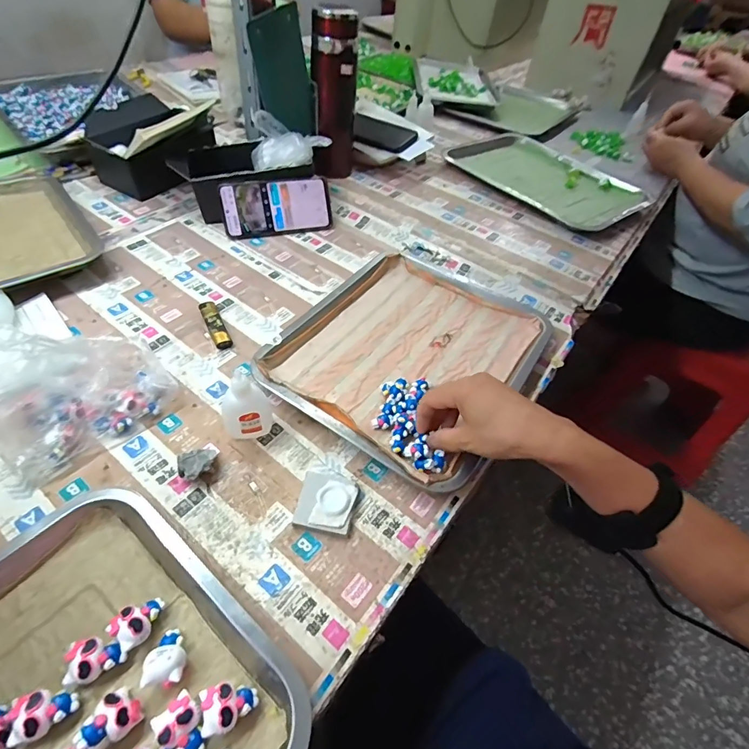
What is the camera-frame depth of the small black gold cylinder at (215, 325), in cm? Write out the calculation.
Opposite edges: (205, 302), (226, 349)
Actual span across the line of sight: about 6.5 cm
Apparent span = sqrt((226 - 205)^2 + (349 - 302)^2) = 51 px
Focal length: about 430 px
Depth = focal length * actual span / apparent span = 430 * 6.5 / 51 = 54.8 cm
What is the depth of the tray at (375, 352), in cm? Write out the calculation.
Opposite edges: (257, 353), (472, 475)
Actual span across the line of sight: about 30.6 cm
Apparent span = sqrt((472 - 257)^2 + (475 - 353)^2) = 247 px
Depth = focal length * actual span / apparent span = 430 * 30.6 / 247 = 53.3 cm
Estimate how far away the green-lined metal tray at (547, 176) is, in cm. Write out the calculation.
Opposite edges: (462, 145), (623, 218)
Actual span across the line of sight: about 34.3 cm
Apparent span = sqrt((623 - 462)^2 + (218 - 145)^2) = 177 px
Depth = focal length * actual span / apparent span = 430 * 34.3 / 177 = 83.3 cm
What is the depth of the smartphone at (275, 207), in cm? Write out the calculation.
Opposite edges: (222, 214), (330, 202)
Actual span across the line of sight: about 16.9 cm
Apparent span = sqrt((330 - 222)^2 + (214 - 202)^2) = 109 px
Depth = focal length * actual span / apparent span = 430 * 16.9 / 109 = 66.7 cm
